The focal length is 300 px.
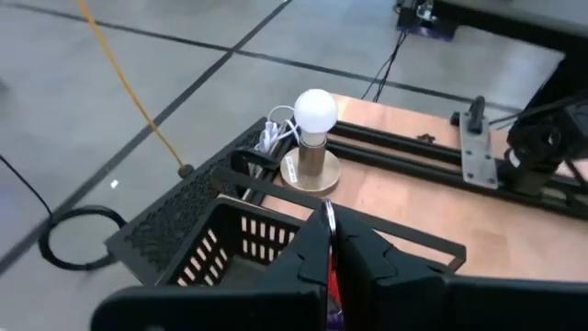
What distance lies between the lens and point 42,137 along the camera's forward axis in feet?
5.70

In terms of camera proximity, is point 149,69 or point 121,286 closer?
point 121,286

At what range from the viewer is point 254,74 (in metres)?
2.27

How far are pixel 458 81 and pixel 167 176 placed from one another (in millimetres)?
2202

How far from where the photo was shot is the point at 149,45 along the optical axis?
8.340 feet

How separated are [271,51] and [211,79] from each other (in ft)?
2.08

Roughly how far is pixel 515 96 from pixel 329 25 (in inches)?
68.17

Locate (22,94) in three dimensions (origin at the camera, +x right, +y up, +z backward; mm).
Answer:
(-1878, 510, -2019)

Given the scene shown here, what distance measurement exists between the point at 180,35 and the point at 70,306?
2.34m

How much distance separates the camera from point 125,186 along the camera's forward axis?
1511mm

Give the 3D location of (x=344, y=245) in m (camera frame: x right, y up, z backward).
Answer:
(0.013, -0.021, -0.079)

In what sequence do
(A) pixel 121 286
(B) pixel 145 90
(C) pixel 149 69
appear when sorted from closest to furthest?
(A) pixel 121 286 < (B) pixel 145 90 < (C) pixel 149 69

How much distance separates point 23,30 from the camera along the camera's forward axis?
2.66m

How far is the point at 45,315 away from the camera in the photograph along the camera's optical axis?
1.09 metres

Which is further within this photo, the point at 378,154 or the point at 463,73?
the point at 463,73

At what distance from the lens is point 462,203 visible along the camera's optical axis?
45.2 cm

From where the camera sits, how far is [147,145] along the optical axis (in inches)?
67.41

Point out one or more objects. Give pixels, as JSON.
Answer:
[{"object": "ring", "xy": [330, 217]}]
